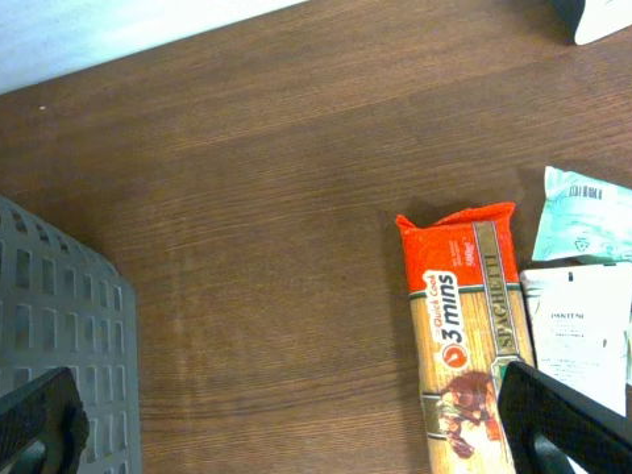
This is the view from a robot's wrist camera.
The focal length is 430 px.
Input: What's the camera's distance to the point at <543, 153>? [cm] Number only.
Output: 39.1
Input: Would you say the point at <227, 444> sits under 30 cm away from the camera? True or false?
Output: false
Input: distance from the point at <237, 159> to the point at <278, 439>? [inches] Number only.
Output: 10.5
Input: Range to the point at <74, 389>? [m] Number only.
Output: 0.090
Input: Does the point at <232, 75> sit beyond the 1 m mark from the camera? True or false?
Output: false
